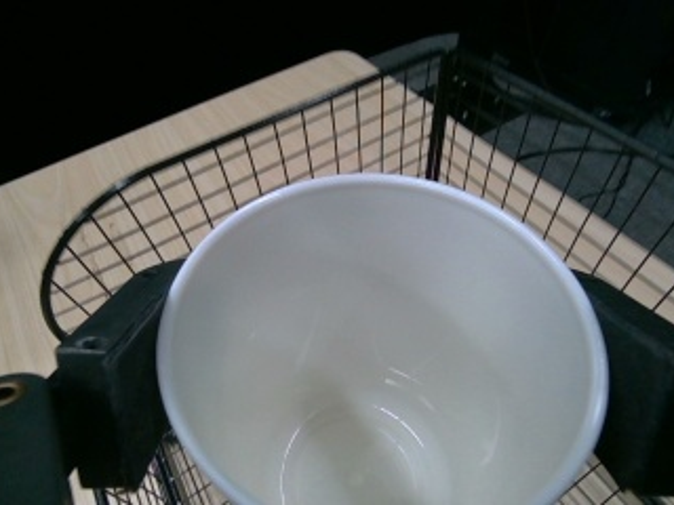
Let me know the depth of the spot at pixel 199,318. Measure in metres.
0.077 metres
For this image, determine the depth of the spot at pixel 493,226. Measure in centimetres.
8.0 centimetres
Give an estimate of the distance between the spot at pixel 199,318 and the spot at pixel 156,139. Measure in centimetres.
42.3 centimetres
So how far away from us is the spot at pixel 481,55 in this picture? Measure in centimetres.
153.7 centimetres
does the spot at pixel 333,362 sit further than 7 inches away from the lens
nope
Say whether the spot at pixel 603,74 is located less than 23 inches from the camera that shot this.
nope
